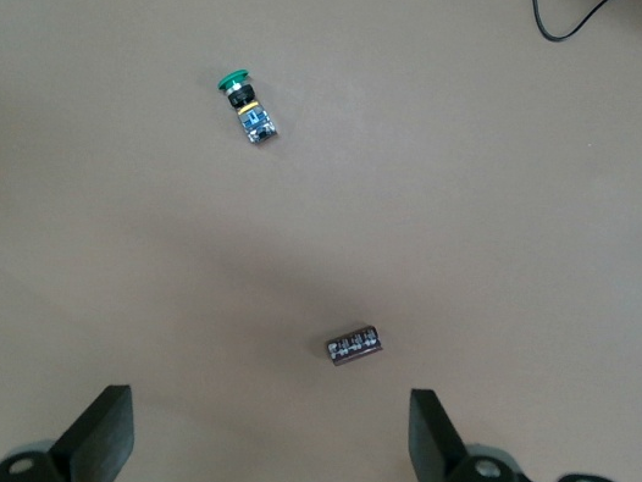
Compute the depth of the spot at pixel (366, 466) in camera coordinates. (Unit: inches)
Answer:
24.1in
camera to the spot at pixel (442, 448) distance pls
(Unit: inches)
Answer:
4.6in
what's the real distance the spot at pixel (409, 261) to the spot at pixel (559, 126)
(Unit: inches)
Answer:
9.4in
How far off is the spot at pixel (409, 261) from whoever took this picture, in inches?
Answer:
22.7in
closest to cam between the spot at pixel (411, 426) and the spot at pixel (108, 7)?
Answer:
the spot at pixel (411, 426)
